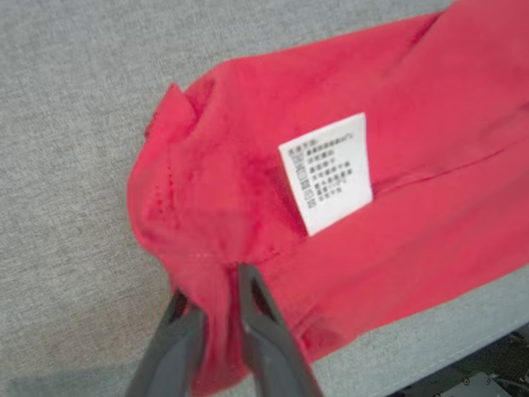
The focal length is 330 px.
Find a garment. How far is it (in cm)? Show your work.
Location: (501, 88)
Endpoints: (369, 29), (456, 296)
Apparent span = √((456 - 369)² + (296 - 29)²) = 281 px
True span ≈ 13.9 cm
Depth = focal length × true span / apparent span = 330 × 13.9 / 281 = 16.3 cm
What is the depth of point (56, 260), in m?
0.135
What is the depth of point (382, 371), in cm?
16.6
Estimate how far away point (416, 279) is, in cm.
16.1
